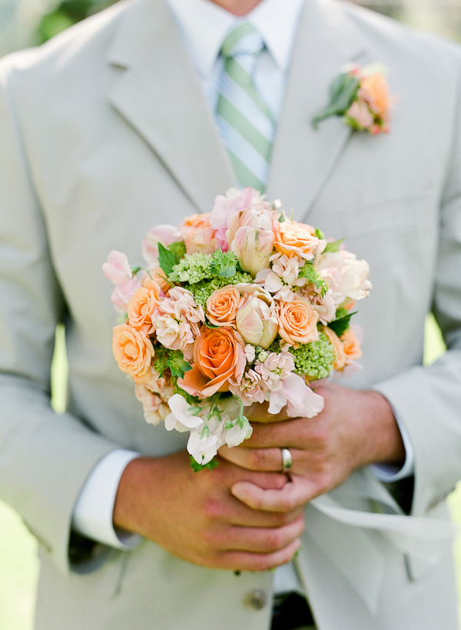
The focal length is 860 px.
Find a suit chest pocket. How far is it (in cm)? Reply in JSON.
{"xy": [390, 215], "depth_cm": 86.0}
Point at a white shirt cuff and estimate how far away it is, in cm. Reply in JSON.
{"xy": [104, 502], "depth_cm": 83.1}
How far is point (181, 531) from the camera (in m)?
0.79
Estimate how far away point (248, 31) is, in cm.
87.2
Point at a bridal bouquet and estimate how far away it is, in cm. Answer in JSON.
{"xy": [234, 319], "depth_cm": 67.2}
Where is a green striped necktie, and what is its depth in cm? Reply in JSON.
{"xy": [245, 108], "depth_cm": 86.4}
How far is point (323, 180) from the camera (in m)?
0.84
